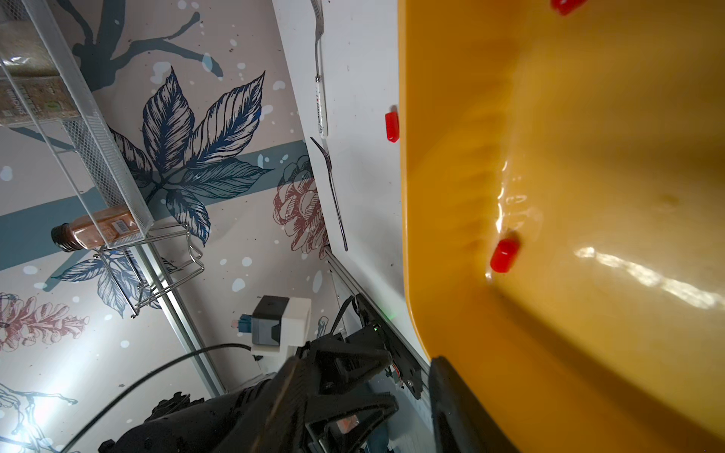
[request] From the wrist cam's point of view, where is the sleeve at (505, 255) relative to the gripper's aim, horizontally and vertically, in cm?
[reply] right 8.7cm and up 0.2cm
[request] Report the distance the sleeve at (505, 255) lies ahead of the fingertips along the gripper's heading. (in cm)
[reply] approximately 7.0cm
